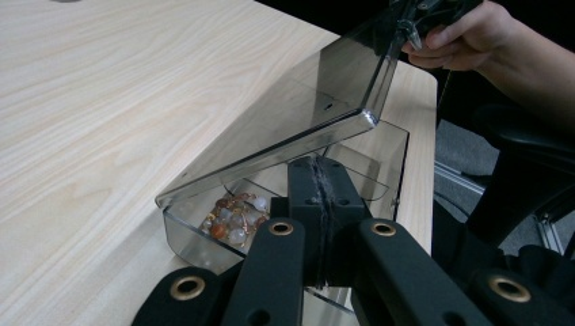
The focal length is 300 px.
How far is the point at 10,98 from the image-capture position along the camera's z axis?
0.803 feet

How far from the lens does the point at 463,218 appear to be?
126.4 centimetres

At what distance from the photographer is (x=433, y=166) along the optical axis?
1.055ft

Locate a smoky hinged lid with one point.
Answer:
(299, 113)

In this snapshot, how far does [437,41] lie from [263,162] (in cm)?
22.1

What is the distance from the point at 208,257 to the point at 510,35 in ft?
1.124

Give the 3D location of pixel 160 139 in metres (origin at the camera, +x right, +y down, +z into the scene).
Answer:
(-0.109, -0.021, 0.253)

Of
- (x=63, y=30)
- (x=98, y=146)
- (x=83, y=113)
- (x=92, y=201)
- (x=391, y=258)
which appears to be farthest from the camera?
(x=63, y=30)

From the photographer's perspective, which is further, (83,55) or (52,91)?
(83,55)

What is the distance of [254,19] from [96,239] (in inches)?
16.44

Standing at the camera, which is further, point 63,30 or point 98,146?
point 63,30

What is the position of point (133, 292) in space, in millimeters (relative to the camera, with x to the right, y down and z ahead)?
(-88, 74, 166)

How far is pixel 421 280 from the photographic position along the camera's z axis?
55 mm

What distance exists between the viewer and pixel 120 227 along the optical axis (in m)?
0.191

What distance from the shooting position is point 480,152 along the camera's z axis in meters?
1.635

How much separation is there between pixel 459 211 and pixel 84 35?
1.419 metres

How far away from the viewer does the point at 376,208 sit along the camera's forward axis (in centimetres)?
25.2

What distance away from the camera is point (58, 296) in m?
0.156
